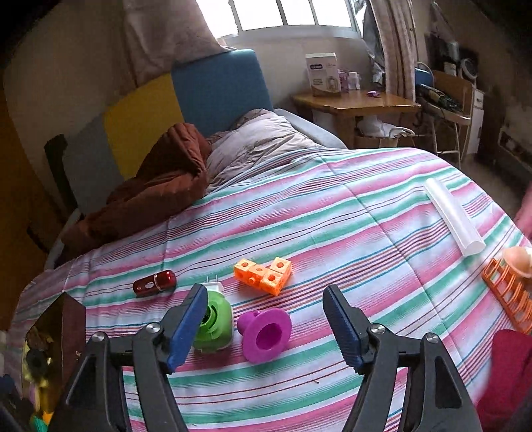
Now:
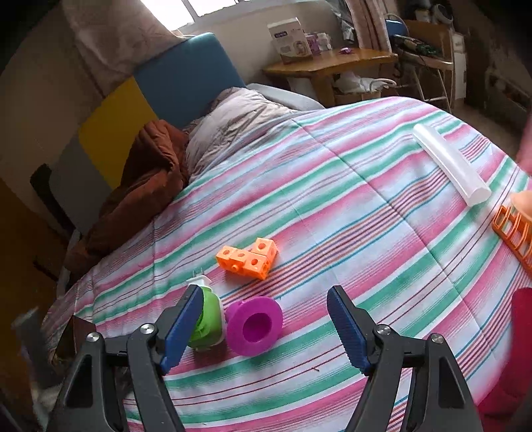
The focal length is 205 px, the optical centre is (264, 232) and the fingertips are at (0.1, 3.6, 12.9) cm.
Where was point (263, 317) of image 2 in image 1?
[274, 329]
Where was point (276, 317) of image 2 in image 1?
[286, 330]
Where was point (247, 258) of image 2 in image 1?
[264, 273]
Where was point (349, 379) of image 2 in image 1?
[346, 393]
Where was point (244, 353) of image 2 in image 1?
[252, 359]
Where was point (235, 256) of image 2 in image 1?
[253, 269]
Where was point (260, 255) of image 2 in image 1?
[278, 273]
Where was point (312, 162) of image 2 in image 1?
[332, 197]
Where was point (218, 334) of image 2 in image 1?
[227, 339]
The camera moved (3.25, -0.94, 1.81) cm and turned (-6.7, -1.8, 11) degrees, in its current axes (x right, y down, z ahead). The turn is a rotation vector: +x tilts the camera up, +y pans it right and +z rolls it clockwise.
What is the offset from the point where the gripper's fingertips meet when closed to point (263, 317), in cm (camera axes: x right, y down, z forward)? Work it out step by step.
In image 1: (274, 329)
Lens distortion: too large to triangulate
Depth by eye: about 17.0 cm
Right of the camera: about -0.1 cm
Down from the camera: about 7.6 cm
From the fingertips = (right, down, depth) - fingertips = (-0.1, 7.6, 17.0) - (0.1, 3.6, 12.9) = (-0.2, 4.0, 4.1) cm
Would closing now pinch that exact spot? no
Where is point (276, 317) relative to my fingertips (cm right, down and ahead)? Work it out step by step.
In image 1: (286, 330)
Lens distortion: too large to triangulate
Depth by eye: about 17.3 cm
Right of the camera: about 1.1 cm
Down from the camera: about 7.7 cm
From the fingertips = (right, down, depth) - fingertips = (1.1, 7.7, 17.3) - (0.1, 3.6, 12.9) = (1.0, 4.1, 4.4) cm
Would closing now pinch that exact spot? no
